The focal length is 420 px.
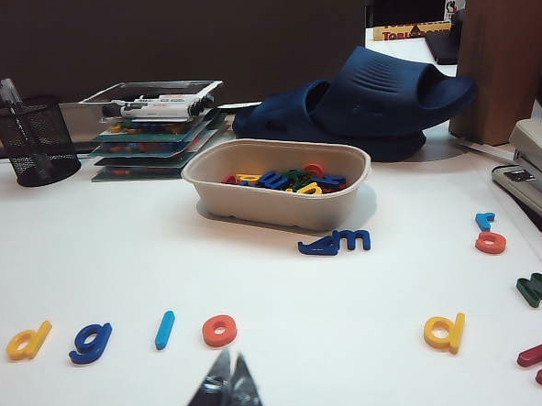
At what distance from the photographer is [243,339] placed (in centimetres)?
29.4

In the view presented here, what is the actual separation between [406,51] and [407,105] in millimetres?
609

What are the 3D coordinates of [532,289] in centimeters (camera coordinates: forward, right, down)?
(30.0, 18.7, 6.2)

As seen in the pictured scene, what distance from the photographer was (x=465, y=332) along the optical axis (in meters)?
0.280

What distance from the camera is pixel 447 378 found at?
25.2 cm

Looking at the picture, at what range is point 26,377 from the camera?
0.938ft

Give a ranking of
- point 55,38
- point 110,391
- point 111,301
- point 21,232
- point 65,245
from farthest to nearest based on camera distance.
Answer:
point 55,38
point 21,232
point 65,245
point 111,301
point 110,391

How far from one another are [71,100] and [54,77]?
0.043m

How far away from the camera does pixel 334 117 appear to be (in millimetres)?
508

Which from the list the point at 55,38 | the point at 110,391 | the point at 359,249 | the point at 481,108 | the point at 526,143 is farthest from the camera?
the point at 55,38

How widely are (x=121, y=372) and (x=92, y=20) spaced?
0.578 m

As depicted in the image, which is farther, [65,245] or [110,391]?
[65,245]

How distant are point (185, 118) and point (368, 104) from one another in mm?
233

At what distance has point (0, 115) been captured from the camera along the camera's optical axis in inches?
20.37

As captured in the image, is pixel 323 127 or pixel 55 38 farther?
pixel 55 38

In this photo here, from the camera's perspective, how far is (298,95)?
1.805ft

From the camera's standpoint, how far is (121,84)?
632mm

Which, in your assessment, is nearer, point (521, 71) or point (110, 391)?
point (110, 391)

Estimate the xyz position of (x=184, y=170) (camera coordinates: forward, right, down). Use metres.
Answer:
(0.430, -0.089, -0.033)

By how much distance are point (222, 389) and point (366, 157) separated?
1.169 ft

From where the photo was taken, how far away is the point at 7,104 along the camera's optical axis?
560 mm

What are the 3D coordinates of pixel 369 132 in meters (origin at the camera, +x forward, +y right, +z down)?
(0.496, 0.117, -0.084)

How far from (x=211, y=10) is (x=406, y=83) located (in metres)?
0.332
